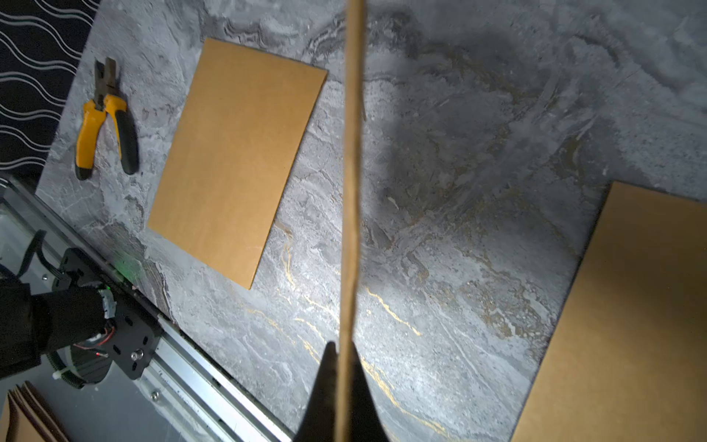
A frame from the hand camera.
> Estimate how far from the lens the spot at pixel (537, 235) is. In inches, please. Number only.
7.9
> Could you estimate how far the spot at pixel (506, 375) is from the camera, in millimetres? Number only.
203
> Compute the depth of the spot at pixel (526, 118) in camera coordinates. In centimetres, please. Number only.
20.8
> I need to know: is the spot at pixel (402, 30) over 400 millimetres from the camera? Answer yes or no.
No.
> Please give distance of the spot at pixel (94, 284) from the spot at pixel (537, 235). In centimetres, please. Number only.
50.3
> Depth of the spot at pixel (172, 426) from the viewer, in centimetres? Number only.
29.2
